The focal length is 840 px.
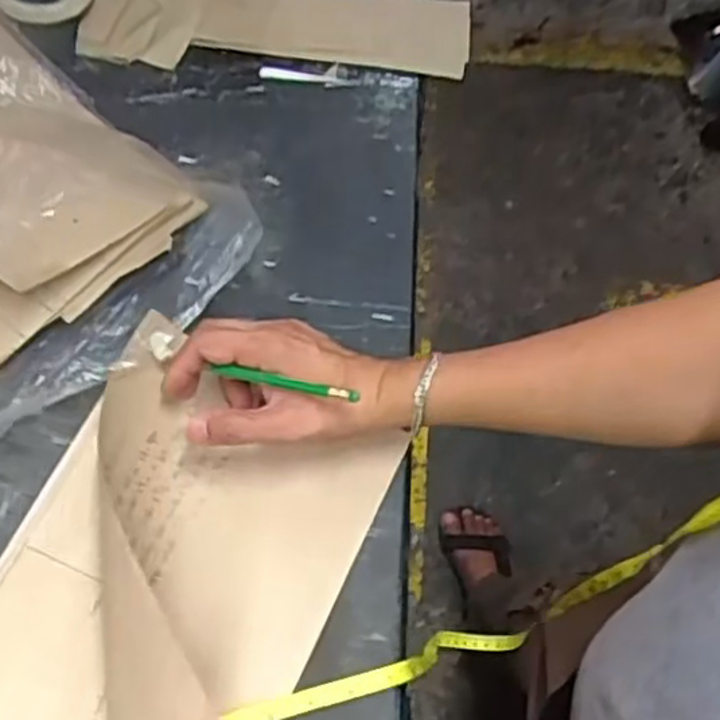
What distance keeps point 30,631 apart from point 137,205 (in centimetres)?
29.0

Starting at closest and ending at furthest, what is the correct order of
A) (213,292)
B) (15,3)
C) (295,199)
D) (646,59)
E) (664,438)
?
1. (664,438)
2. (213,292)
3. (295,199)
4. (15,3)
5. (646,59)

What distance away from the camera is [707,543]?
0.414 meters

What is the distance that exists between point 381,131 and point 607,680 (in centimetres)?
47.1

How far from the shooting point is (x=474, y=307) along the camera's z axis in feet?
5.838

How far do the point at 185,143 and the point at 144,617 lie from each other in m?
0.417

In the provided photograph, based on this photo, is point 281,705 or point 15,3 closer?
point 281,705

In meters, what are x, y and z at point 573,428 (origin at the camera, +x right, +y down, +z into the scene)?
(0.122, 0.041, 0.487)

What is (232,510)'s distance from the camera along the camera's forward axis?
0.550m

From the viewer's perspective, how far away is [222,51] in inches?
30.46

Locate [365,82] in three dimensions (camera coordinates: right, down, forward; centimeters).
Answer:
(0.3, -23.2, 74.7)

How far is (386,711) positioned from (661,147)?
1.728m

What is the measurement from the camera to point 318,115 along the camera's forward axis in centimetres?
72.0

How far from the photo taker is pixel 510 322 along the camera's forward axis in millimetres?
1670

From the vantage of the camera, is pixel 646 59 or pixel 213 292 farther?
pixel 646 59

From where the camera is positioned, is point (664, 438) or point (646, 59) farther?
point (646, 59)

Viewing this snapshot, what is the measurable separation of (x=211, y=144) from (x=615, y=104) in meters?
1.614

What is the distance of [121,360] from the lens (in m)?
0.547

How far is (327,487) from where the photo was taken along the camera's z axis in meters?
0.568

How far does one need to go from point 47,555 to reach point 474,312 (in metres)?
1.269

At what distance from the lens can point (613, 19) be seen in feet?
6.805

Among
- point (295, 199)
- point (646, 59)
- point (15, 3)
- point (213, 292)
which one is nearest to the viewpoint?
point (213, 292)

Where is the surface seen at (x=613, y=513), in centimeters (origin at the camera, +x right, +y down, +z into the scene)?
(45.3, 28.0, 152.2)
